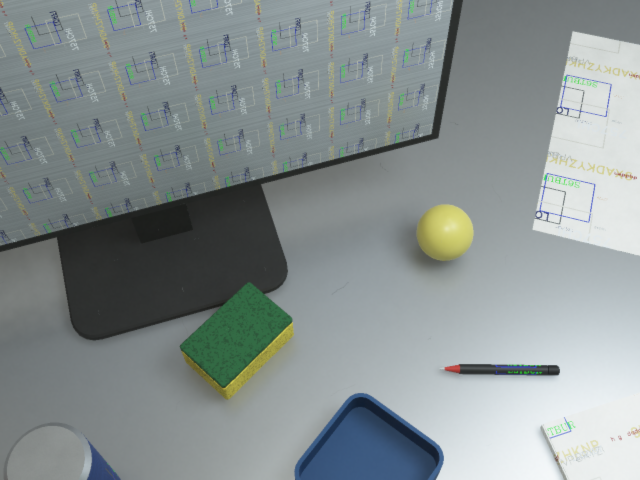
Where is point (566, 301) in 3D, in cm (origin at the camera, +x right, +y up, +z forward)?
(24.5, -6.1, 81.0)

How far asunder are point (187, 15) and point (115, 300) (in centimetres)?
32.6

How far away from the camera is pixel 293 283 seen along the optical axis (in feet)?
2.705

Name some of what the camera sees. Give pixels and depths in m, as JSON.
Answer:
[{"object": "monitor", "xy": [195, 133], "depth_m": 0.706}, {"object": "sponge", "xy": [237, 340], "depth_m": 0.753}]

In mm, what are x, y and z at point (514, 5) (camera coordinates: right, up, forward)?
(244, 294, 1022)

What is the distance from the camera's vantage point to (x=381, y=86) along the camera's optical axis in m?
0.728

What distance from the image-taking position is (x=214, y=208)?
0.860m

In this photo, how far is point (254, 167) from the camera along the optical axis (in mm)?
772

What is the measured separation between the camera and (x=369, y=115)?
758mm

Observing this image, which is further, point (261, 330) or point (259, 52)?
point (261, 330)

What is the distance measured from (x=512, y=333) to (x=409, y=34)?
30.7 centimetres

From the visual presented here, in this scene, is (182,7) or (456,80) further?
(456,80)

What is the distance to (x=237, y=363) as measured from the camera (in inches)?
29.18

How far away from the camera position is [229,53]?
0.638 meters

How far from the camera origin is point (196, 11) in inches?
23.36

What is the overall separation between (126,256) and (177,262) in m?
0.053

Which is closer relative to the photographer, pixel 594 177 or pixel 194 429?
pixel 194 429

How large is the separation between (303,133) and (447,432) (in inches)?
11.97
